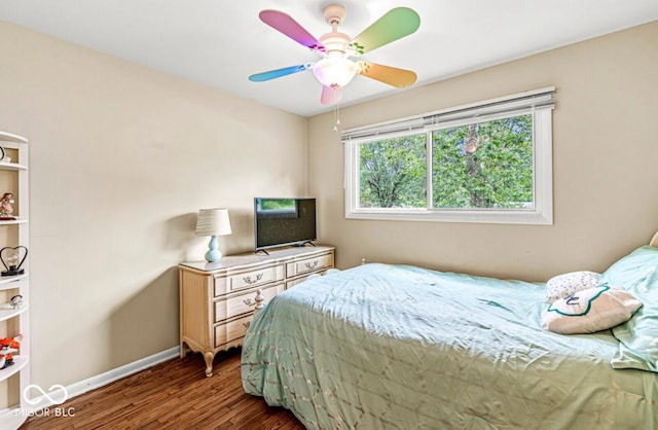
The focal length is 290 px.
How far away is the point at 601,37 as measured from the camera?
2.05 meters

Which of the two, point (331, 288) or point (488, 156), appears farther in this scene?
point (488, 156)

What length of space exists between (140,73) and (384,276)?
8.42 feet

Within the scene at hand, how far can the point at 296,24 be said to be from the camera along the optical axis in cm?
138

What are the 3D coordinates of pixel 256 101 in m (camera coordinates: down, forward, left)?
(-1.26, 3.26, 0.80)

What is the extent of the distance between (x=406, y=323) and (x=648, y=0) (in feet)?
7.59

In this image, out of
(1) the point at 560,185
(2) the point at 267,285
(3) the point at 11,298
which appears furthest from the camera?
(2) the point at 267,285

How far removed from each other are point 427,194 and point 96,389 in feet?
10.3

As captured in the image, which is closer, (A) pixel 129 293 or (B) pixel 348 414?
(B) pixel 348 414

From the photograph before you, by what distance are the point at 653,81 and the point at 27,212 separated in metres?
4.10

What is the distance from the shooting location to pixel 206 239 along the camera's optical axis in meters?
2.84

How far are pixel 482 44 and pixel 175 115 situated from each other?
8.39ft

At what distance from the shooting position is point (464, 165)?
2738mm

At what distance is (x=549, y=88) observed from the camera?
87.4 inches

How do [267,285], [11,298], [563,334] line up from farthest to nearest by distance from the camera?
1. [267,285]
2. [11,298]
3. [563,334]

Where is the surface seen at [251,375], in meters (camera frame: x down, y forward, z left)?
(1.09, 2.00, 0.53)

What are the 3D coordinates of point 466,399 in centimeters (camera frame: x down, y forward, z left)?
(75, 120, -56)

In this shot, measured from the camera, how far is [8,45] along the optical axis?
184cm

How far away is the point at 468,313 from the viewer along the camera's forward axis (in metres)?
1.60

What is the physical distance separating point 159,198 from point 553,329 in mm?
2815

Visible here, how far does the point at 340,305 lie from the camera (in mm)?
1780

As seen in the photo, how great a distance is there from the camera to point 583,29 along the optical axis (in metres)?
1.98

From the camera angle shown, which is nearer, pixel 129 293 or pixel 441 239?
pixel 129 293
